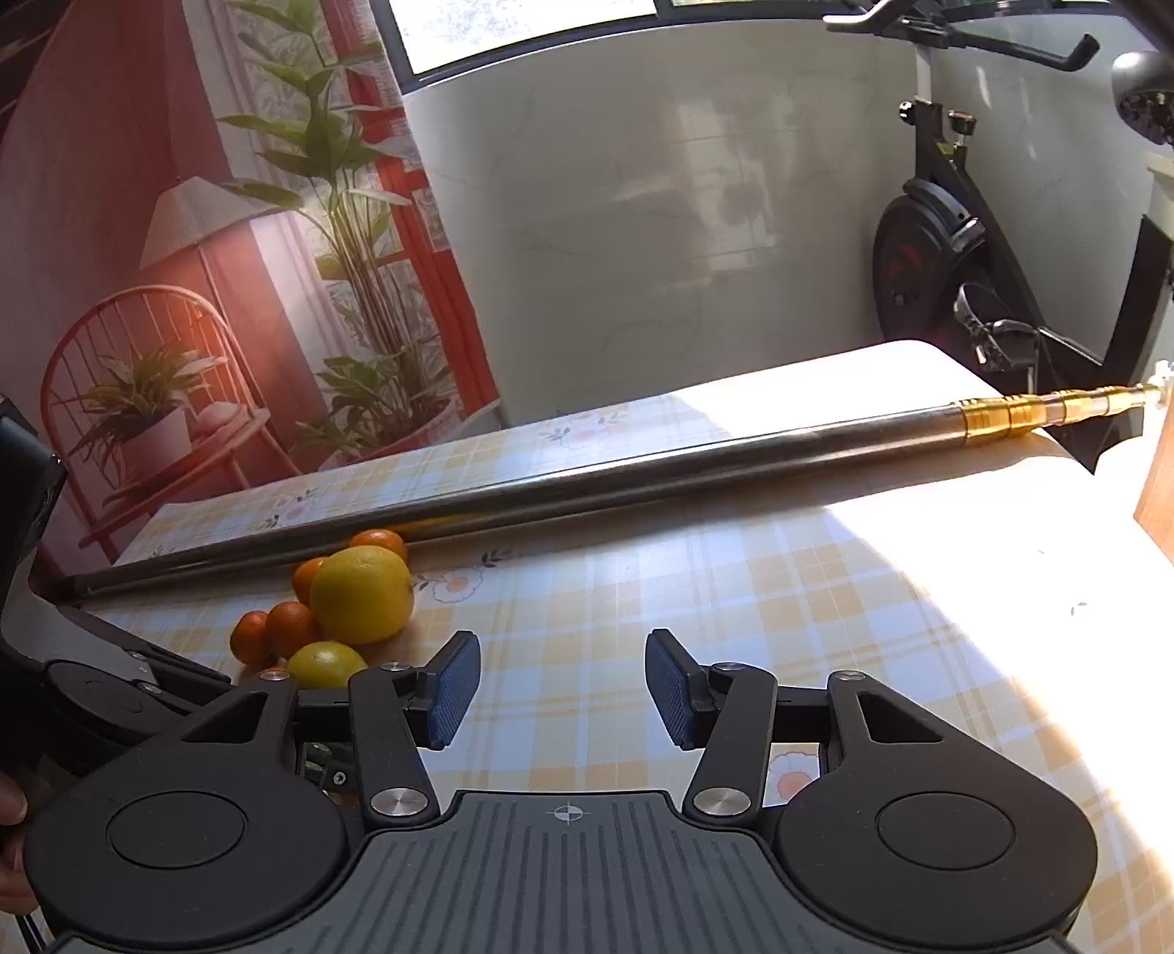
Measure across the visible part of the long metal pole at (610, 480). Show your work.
Physical size ~ 2.7 cm
Opposite edges: (607, 461), (615, 507)
Size in pixels = sqrt((615 - 607)**2 + (507 - 461)**2) = 47 px
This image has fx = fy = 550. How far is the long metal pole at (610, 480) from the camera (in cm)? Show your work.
Distance = focal length * physical size / size in pixels = 550 * 2.7 / 47 = 31.6 cm
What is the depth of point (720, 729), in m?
0.075
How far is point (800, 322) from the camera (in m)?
1.302
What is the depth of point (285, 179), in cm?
78.0
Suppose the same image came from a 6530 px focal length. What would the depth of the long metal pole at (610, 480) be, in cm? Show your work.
Distance = focal length * physical size / size in pixels = 6530 * 2.7 / 47 = 375.1 cm
